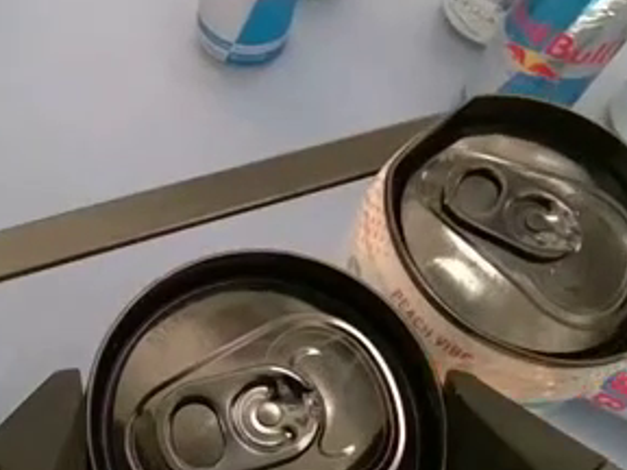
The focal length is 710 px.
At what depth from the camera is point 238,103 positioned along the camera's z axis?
0.385 metres

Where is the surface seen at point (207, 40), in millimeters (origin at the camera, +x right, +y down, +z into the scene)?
(-59, -106, 389)

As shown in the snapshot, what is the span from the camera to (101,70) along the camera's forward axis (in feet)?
1.230

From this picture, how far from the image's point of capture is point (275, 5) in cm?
36.9

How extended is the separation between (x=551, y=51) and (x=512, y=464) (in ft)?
1.000

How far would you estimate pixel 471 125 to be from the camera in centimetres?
15.9

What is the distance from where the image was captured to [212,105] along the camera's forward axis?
380mm

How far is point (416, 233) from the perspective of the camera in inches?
5.79

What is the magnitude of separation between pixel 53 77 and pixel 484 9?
248 millimetres

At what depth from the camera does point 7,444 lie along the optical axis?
0.237 ft

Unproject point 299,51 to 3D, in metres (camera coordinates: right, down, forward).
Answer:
(-0.010, -0.104, 0.410)

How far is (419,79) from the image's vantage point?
1.377ft

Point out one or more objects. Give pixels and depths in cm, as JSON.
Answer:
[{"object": "can", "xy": [260, 416], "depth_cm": 11.6}]

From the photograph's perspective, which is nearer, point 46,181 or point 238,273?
point 238,273

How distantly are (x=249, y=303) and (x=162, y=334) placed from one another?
1.7 centimetres

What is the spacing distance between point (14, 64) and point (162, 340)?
30.0cm

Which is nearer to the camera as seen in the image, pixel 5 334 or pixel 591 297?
pixel 591 297

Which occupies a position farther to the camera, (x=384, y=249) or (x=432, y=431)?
(x=384, y=249)
